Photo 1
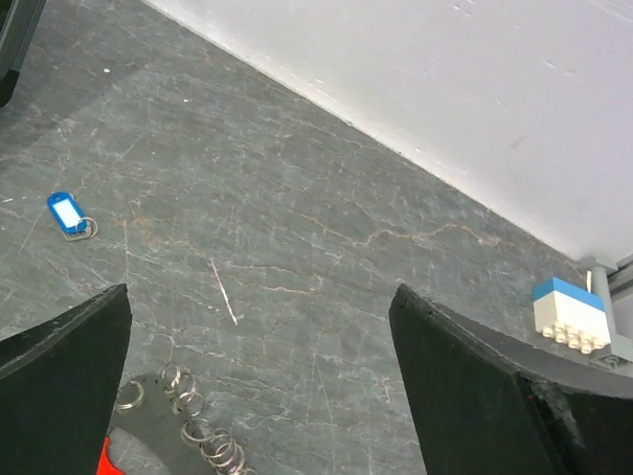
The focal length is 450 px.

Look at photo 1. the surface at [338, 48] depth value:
57 centimetres
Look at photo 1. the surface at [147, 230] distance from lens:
41 centimetres
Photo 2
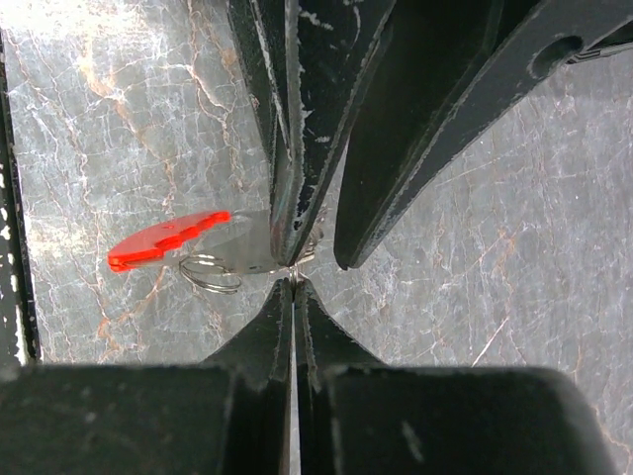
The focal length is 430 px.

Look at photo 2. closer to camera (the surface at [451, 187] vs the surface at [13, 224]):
The surface at [13, 224]
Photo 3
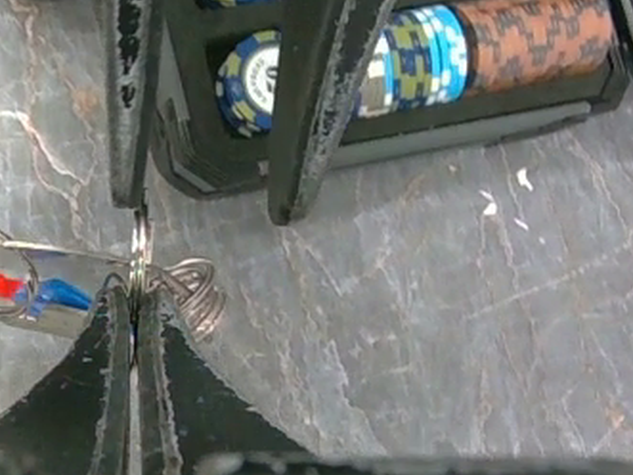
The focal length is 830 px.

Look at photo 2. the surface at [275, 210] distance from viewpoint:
12 centimetres
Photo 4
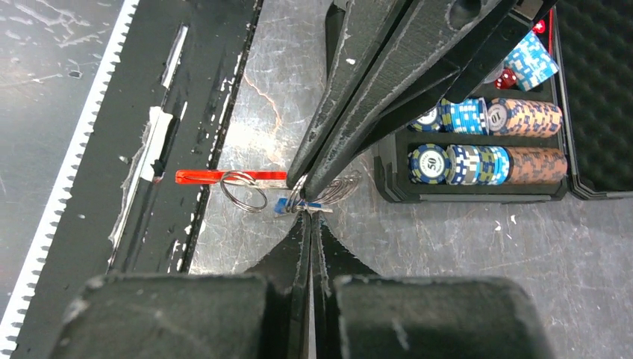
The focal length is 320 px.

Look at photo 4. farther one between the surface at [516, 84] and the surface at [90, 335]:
The surface at [516, 84]
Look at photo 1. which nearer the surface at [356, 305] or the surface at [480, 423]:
The surface at [480, 423]
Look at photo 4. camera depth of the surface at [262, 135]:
34 centimetres
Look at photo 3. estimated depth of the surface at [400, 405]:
38 centimetres
